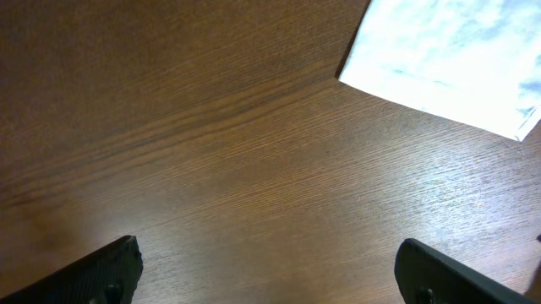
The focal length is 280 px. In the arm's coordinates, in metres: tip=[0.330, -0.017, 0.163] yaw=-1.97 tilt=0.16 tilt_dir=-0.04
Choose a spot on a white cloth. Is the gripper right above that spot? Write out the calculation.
White cloth: pixel (444, 57)
Spot straight below the gripper: (279, 137)
Error right in the image ≈ 0.139 m
Error up in the image ≈ 0.072 m
Image right, in the arm's axes = (cos(yaw), sin(yaw)) = (cos(-1.97), sin(-1.97)) = (-0.389, -0.921)
Image up, in the arm's axes = (-sin(yaw), cos(yaw)) = (0.921, -0.389)
Move = error right × image right + error up × image up = 0.139 × (-0.389, -0.921) + 0.072 × (0.921, -0.389) = (0.012, -0.156) m
Goal = tip + move = (0.330, -0.017) + (0.012, -0.156) = (0.342, -0.173) m
Length of the move = √(0.012² + (-0.156)²) = 0.156 m
Lined up (within 0.02 m)? 0.156 ≥ 0.02, so no
